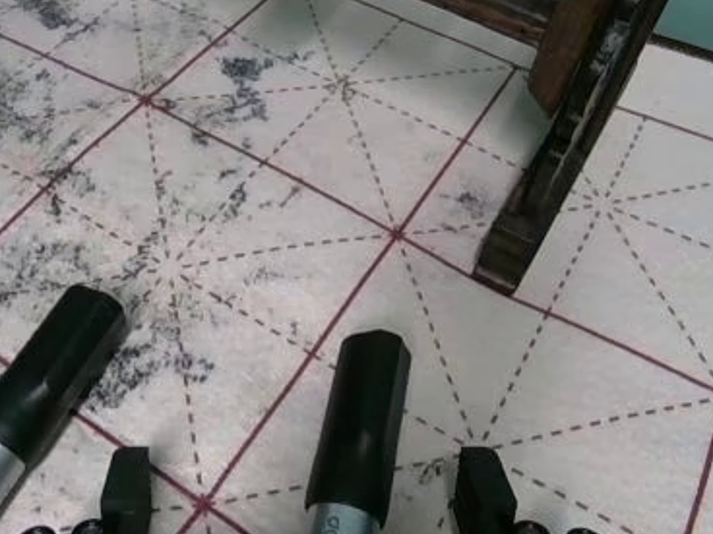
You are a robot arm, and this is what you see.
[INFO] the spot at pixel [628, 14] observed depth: 18.4 cm
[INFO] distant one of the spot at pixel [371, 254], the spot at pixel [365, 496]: the spot at pixel [371, 254]
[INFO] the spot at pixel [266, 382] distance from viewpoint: 20.4 cm
